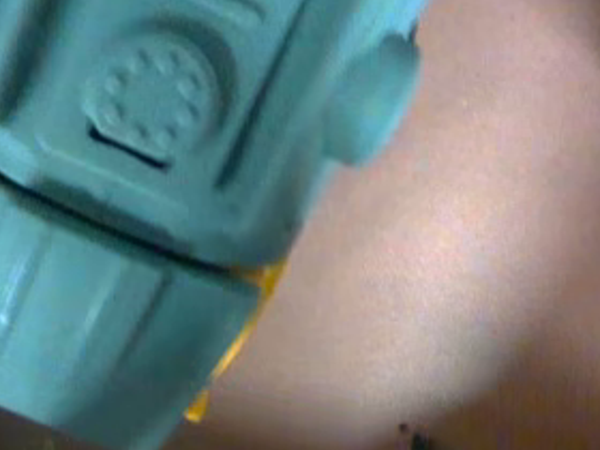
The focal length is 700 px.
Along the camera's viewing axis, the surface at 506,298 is 15.6cm out.
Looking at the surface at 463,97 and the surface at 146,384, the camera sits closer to the surface at 146,384.
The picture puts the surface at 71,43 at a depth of 6.4cm.
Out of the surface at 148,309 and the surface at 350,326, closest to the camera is the surface at 148,309.
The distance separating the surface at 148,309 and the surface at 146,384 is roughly 1.1cm.
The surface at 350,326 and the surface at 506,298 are 3.4cm apart.
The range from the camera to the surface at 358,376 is 15.9cm.
